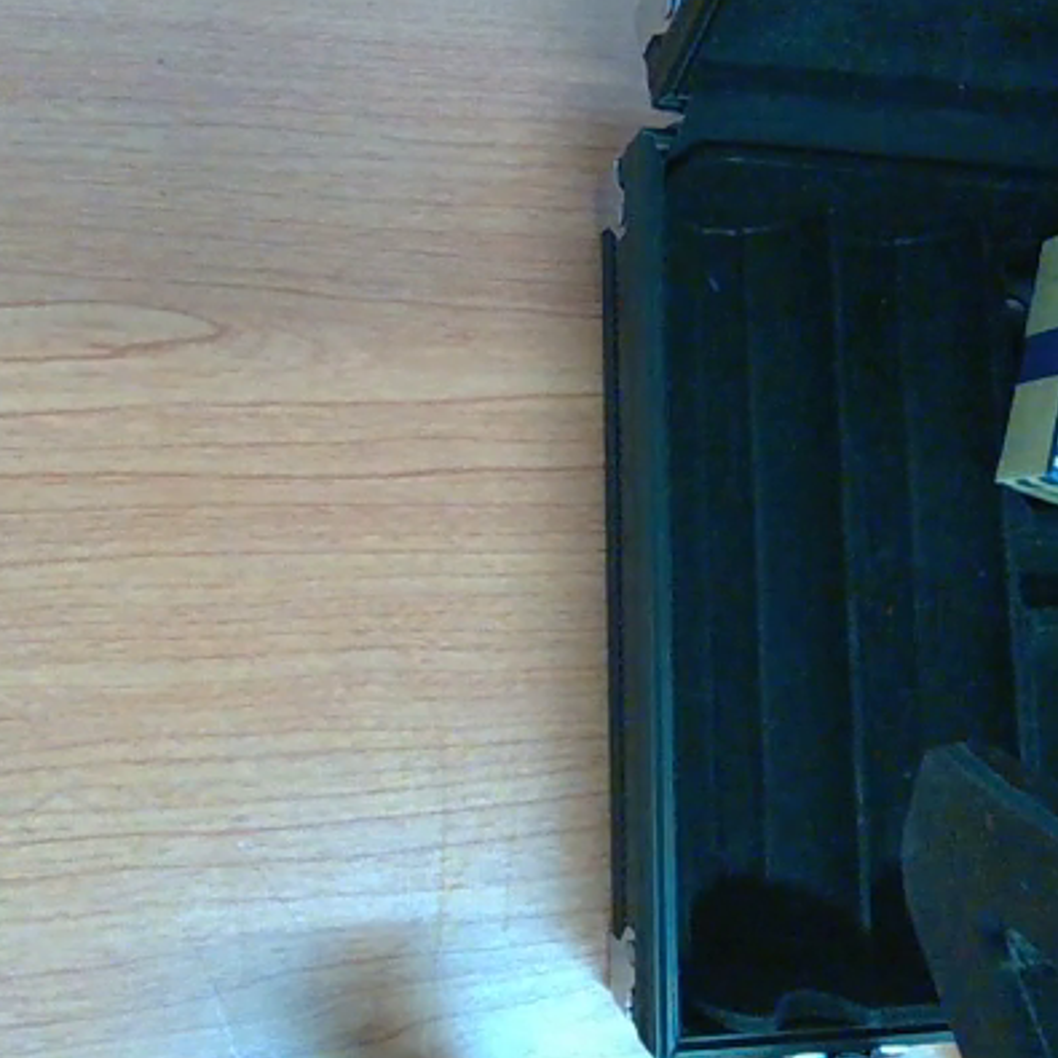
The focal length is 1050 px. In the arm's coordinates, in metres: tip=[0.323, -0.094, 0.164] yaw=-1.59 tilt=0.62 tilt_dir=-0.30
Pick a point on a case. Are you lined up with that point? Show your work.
Case: at (976, 25)
Spot straight below the gripper: (302, 685)
Gap right in the image ~ 0.143 m
Gap up in the image ~ 0.146 m
Image right, in the arm's axes = (cos(yaw), sin(yaw)) = (cos(-1.59), sin(-1.59)) = (-0.019, -1.000)
Image up, in the arm's axes = (-sin(yaw), cos(yaw)) = (1.000, -0.019)
Move = gap right * image right + gap up * image up = 0.143 * (-0.019, -1.000) + 0.146 * (1.000, -0.019) = (0.143, -0.146) m
Goal = tip + move = (0.323, -0.094) + (0.143, -0.146) = (0.466, -0.240) m
Length of the move = sqrt(0.143**2 + (-0.146)**2) = 0.204 m
Lined up (within 0.02 m)? 0.204 >= 0.02, so no
